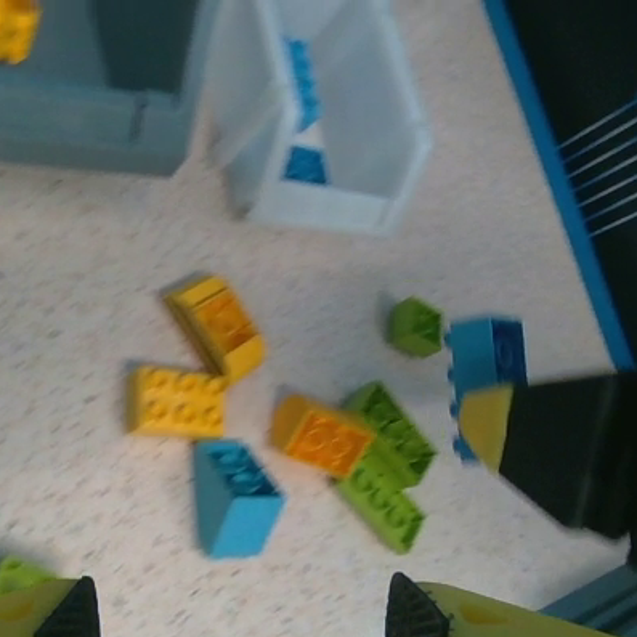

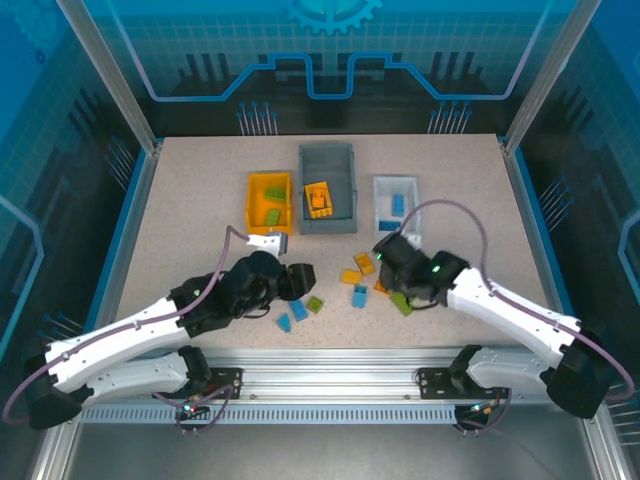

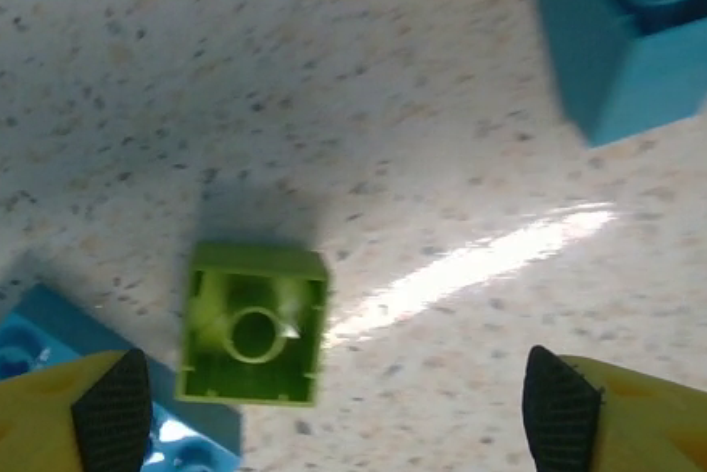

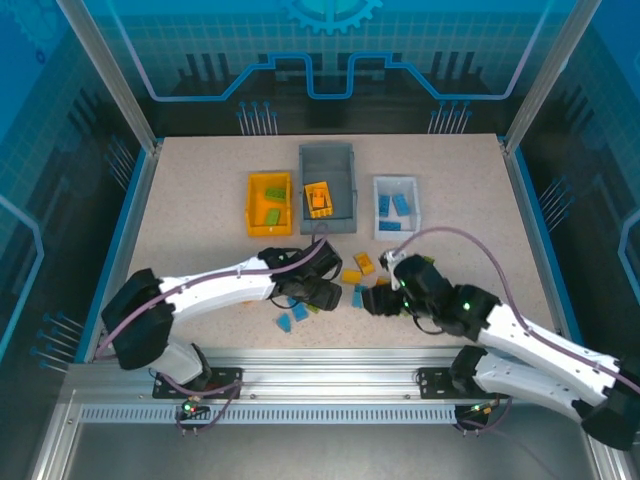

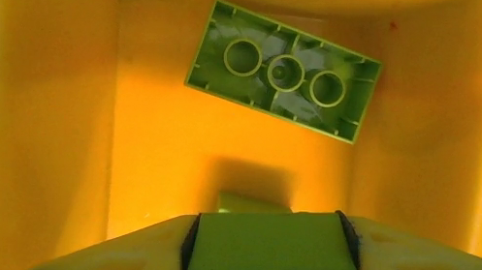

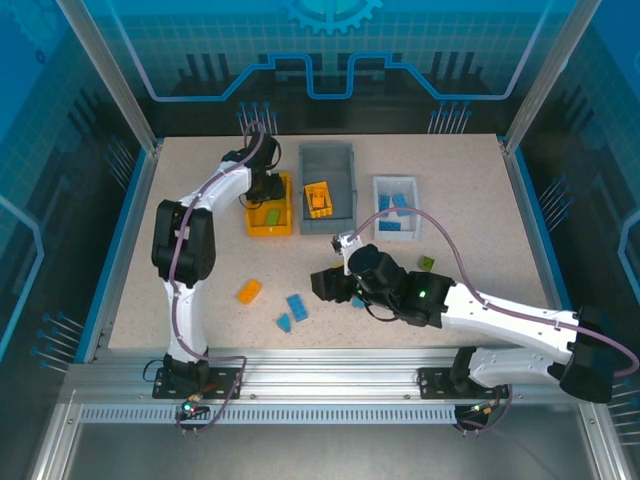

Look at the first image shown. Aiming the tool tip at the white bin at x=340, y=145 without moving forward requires 68 mm to the right and 22 mm up.
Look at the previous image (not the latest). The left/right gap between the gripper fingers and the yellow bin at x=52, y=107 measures 54 mm to the left.
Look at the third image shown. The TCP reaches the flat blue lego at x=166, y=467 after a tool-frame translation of 39 mm to the left, 56 mm down and 27 mm forward.
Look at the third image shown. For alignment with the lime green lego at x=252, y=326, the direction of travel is left.
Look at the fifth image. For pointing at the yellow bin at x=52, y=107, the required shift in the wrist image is up.
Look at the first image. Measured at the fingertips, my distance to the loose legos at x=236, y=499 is 203 mm.
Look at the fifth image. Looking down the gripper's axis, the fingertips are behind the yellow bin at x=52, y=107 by 12 mm.
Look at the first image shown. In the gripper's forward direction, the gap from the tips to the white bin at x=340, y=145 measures 417 mm.
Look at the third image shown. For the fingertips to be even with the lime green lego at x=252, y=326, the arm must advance 43 mm.
